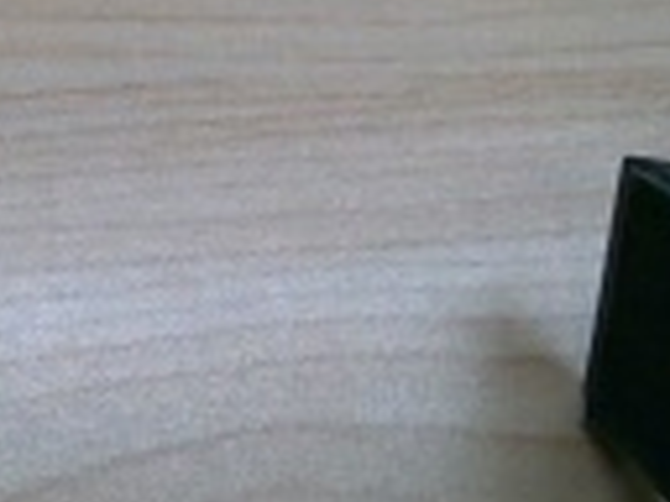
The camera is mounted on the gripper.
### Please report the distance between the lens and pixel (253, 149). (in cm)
It's 11.5 cm away.

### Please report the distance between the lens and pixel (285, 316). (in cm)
It's 10.8 cm away.

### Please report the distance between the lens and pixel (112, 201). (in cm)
It's 10.9 cm away.

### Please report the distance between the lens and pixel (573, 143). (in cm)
It's 12.3 cm away.

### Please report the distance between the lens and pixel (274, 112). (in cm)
It's 11.7 cm away.

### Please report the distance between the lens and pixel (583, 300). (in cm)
It's 11.6 cm away.

